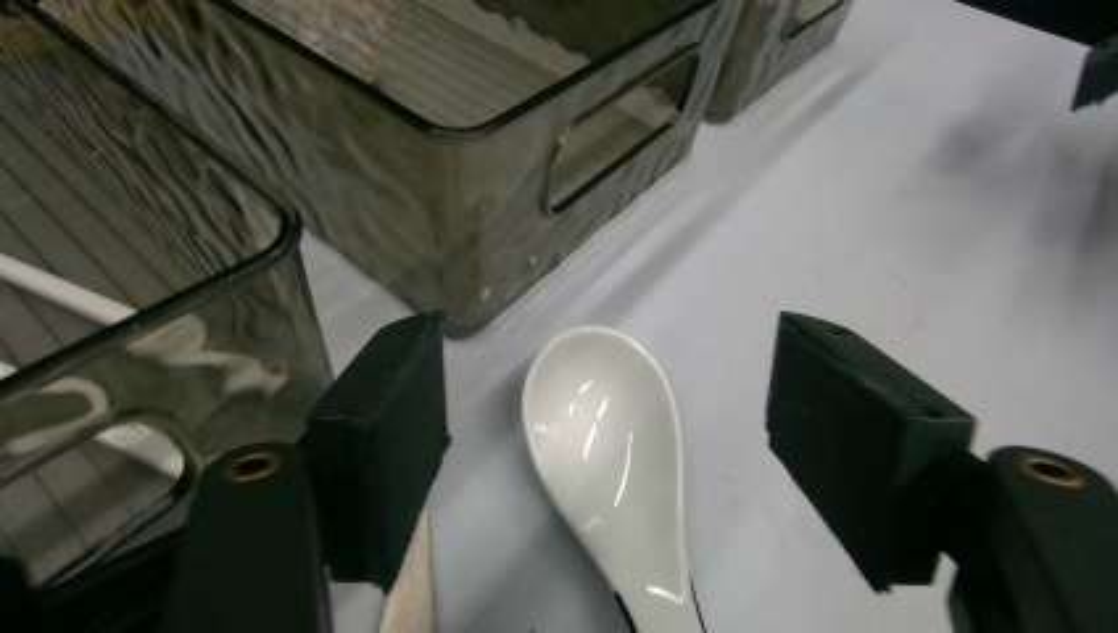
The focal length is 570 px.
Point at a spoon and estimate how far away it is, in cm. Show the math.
Location: (607, 457)
Endpoints: (546, 490), (682, 475)
Span in the image = √((682 - 546)² + (490 - 475)²) = 137 px
Actual span ≈ 3.9 cm
Distance from the camera = focal length × actual span / span in the image = 570 × 3.9 / 137 = 16.2 cm
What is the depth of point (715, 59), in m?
0.214
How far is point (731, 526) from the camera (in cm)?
15.7
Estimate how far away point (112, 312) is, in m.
0.167
